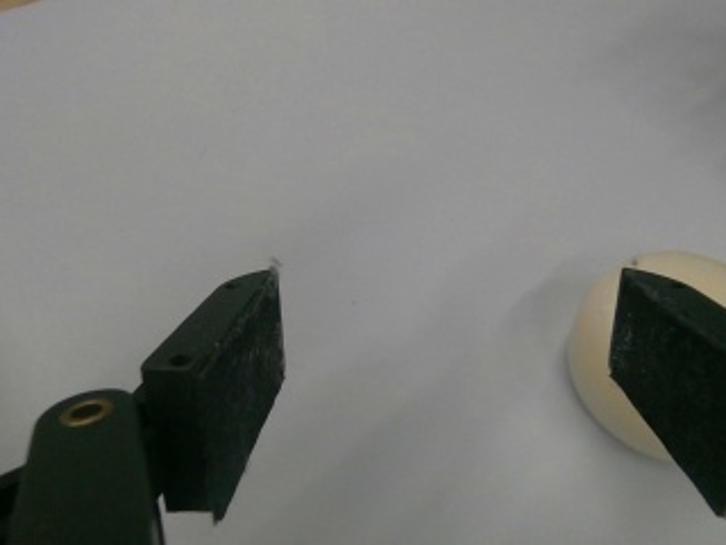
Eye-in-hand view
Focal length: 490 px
Query: The point at (586,53) is how far from the camera?
Result: 288 mm
Query: Need to know the nearer one: the point at (223,328) or the point at (620,512).
Result: the point at (223,328)
Query: So how far away from us is the point at (652,114) in this picture?
Result: 254 mm
Query: Could you work out the distance between the point at (223,189) and the point at (223,328)?
Result: 161 mm
